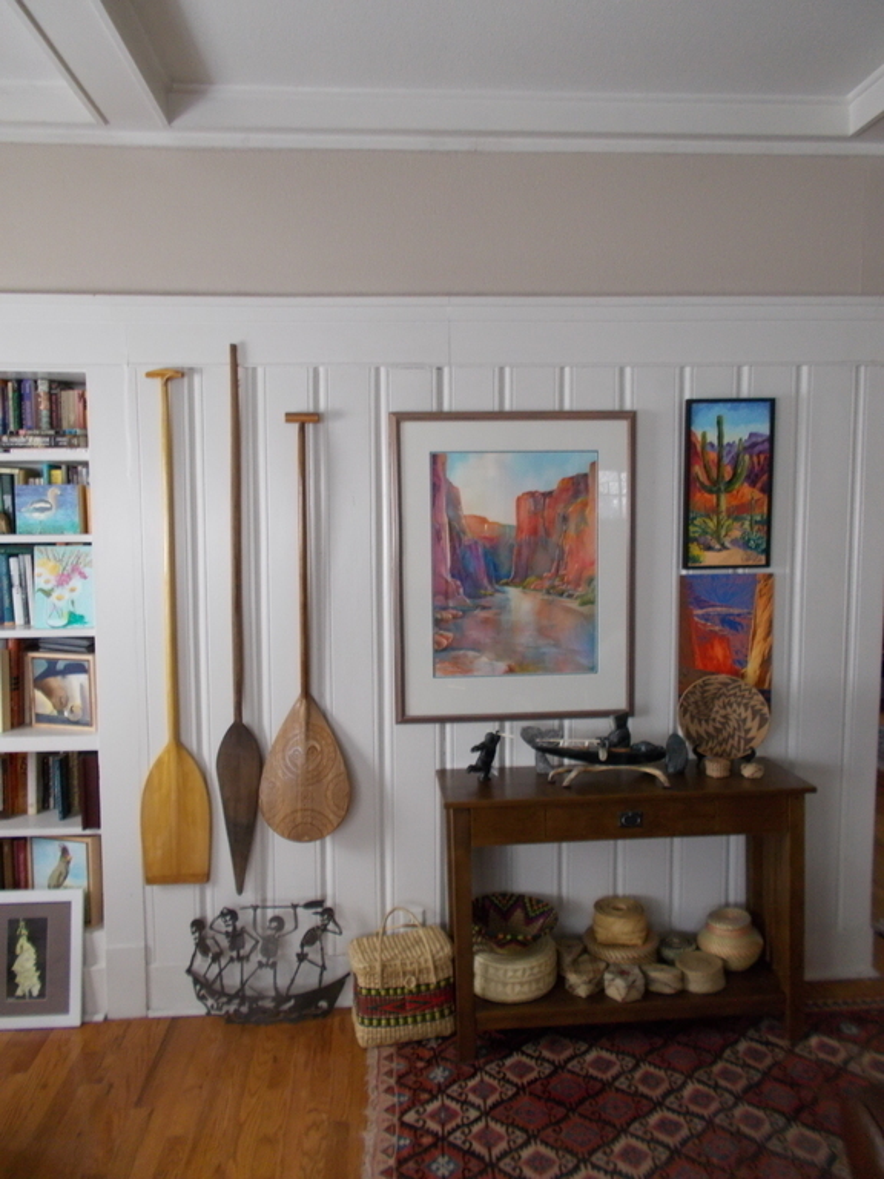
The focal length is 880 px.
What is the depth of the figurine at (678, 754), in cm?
265.5
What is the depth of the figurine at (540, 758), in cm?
267.3
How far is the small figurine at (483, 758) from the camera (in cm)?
258.6
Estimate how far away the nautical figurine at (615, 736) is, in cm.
253.2
